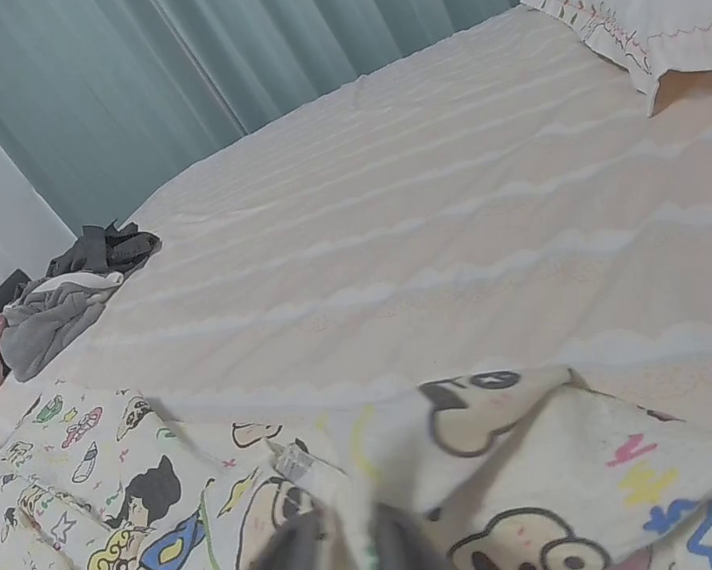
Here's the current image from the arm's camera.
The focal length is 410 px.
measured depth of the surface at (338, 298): 284 mm
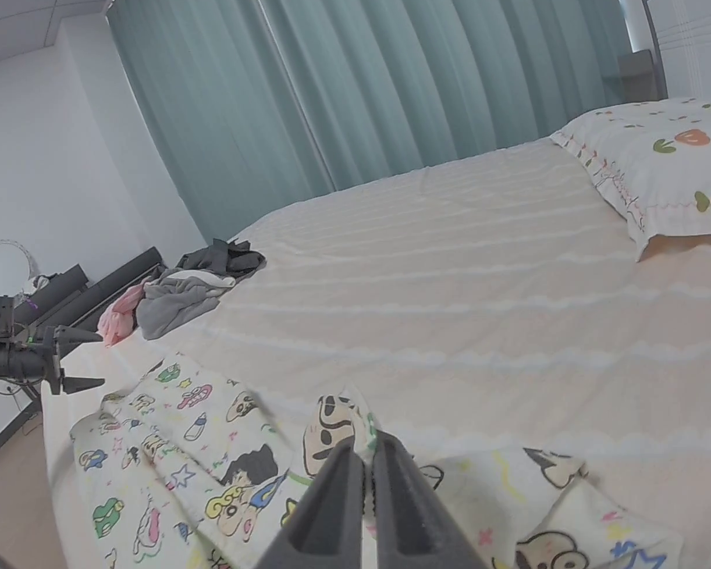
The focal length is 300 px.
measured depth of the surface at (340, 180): 1727 mm
